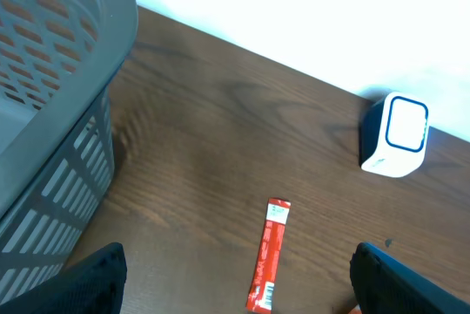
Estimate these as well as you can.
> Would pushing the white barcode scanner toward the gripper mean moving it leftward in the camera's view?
yes
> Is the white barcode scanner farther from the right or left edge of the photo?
left
